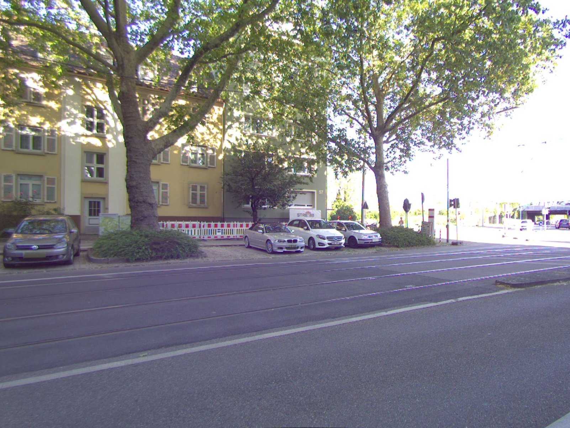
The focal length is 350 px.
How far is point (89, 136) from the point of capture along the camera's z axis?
24039mm

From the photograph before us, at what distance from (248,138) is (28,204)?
1522 cm

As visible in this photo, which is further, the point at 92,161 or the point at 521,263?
the point at 92,161

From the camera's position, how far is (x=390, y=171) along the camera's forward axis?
2595cm

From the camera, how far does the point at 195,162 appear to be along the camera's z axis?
91.0 ft

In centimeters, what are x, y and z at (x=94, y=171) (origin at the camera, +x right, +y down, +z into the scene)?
(-1430, -305, 2756)

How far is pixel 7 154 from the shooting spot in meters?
22.2

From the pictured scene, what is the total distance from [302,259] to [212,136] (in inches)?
753

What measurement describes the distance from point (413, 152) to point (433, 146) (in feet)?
4.74

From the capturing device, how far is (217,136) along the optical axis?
2837 cm

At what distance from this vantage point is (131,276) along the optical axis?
28.4 ft

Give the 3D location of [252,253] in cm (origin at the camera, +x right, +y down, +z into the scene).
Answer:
(-137, 161, 1521)

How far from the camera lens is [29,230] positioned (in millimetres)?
11932

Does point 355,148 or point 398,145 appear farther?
point 398,145

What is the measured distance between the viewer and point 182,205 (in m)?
27.0

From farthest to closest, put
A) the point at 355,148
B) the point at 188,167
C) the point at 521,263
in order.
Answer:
1. the point at 188,167
2. the point at 355,148
3. the point at 521,263

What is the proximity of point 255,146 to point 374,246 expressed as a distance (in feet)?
47.3

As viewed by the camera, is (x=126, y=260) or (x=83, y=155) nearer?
(x=126, y=260)

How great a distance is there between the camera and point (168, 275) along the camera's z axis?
8.61 metres

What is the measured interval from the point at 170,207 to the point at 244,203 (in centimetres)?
570

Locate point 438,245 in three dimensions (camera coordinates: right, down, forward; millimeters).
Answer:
(8270, 1651, 18276)

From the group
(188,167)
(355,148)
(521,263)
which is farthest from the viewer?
(188,167)

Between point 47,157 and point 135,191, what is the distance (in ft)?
41.5
